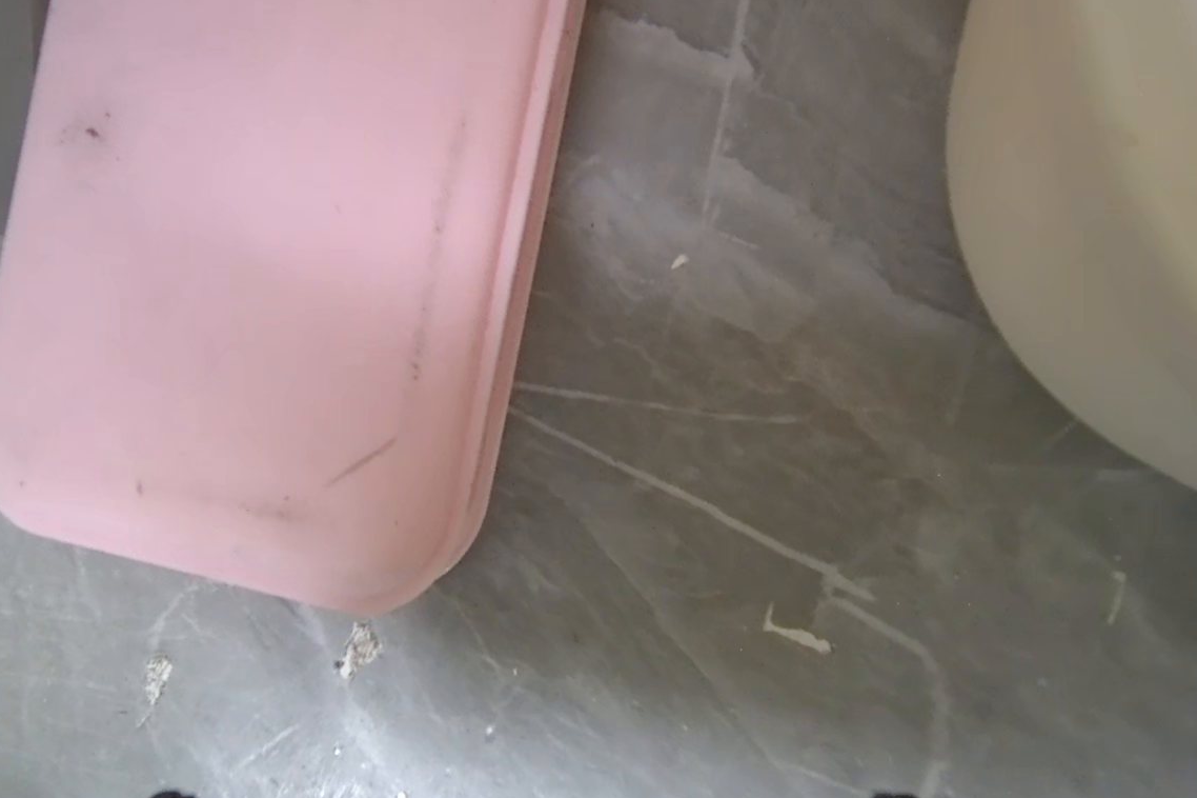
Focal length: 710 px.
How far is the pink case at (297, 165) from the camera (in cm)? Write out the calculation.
True size ≈ 9.1 cm
Opposite edges: (31, 114), (543, 213)
Size in pixels = √((543 − 31)² + (213 − 114)²) = 521 px
Depth = focal length × true size ÷ size in pixels = 710 × 9.1 ÷ 521 = 12.4 cm
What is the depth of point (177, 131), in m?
0.121
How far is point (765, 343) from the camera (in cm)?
13.9
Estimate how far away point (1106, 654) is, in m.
0.131
